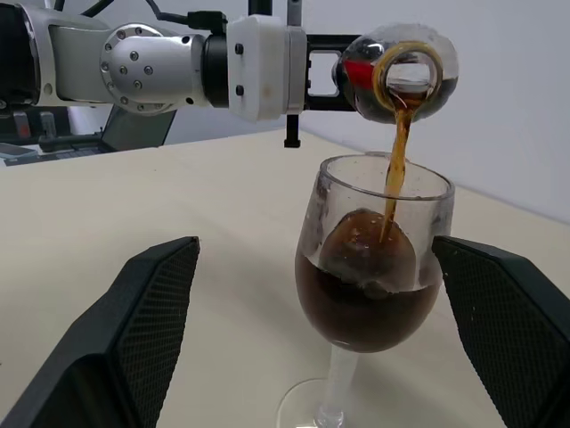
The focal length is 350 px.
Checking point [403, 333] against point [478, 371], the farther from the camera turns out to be point [403, 333].
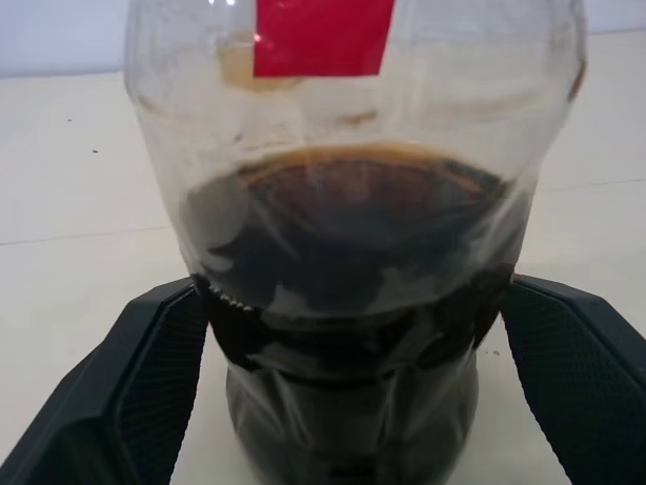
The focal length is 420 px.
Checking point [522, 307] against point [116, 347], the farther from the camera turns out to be point [522, 307].
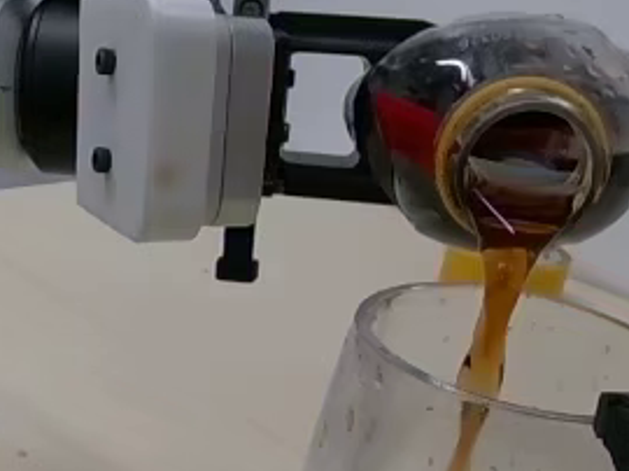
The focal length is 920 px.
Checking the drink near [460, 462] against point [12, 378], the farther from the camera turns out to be point [12, 378].
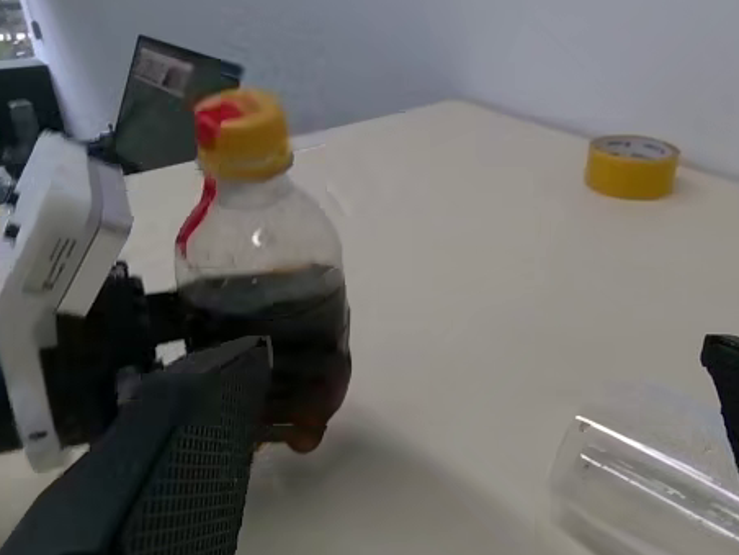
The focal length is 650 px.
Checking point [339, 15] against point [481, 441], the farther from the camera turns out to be point [339, 15].
